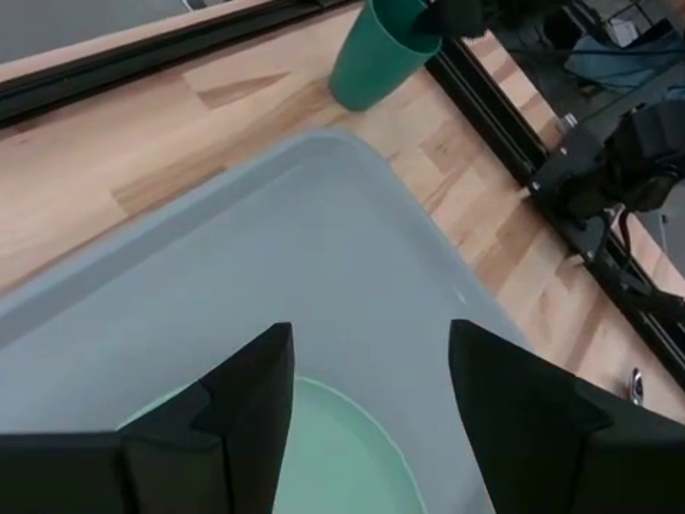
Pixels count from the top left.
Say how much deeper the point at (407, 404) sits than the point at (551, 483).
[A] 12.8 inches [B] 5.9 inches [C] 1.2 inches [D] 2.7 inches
A
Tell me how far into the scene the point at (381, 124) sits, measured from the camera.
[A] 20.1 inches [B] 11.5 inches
A
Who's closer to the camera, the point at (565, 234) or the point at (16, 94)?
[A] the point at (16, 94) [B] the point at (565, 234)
A
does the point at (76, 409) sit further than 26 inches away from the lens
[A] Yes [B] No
B
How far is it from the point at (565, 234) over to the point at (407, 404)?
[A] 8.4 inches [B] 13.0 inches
B
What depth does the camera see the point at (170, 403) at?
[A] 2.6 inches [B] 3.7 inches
A
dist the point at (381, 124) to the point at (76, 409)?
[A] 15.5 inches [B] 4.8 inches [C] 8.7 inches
A
